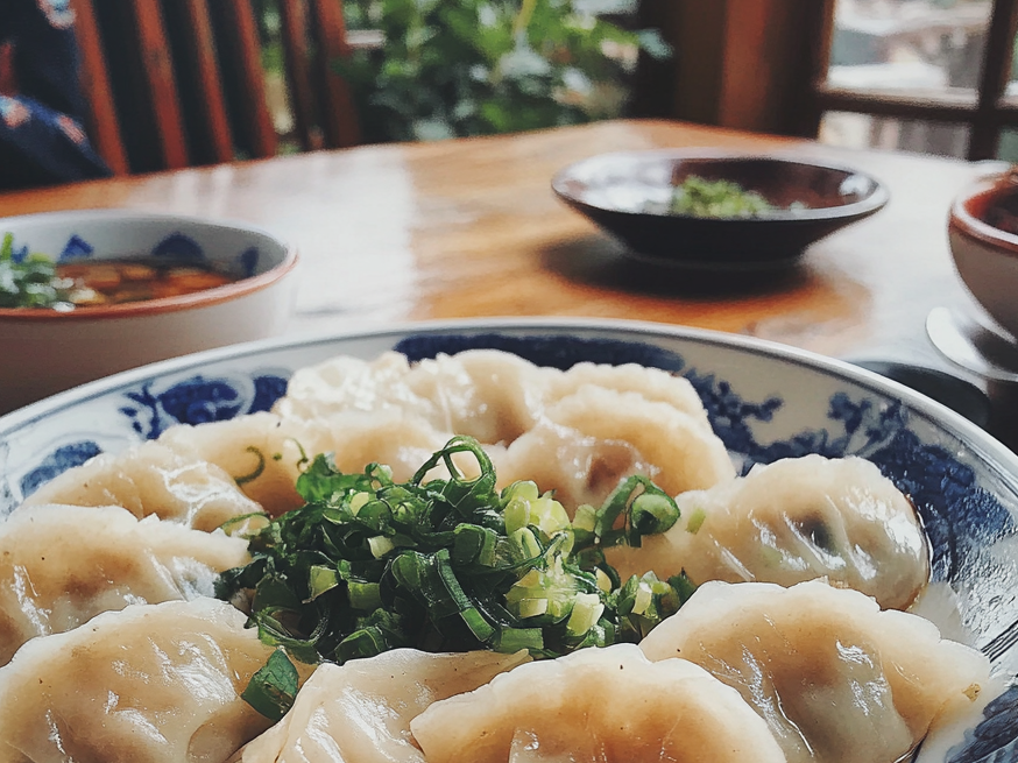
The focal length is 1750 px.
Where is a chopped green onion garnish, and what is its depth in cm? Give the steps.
Pixel: (445, 563)
Edge pixels: (220, 577), (685, 580)
Size in pixels = √((685 − 220)² + (580 − 577)²) = 465 px
Physical size ≈ 9.6 cm
Depth = focal length × physical size / size in pixels = 1750 × 9.6 / 465 = 36.1 cm
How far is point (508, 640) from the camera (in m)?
0.345
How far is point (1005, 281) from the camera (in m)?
0.478
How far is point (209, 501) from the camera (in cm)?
40.1
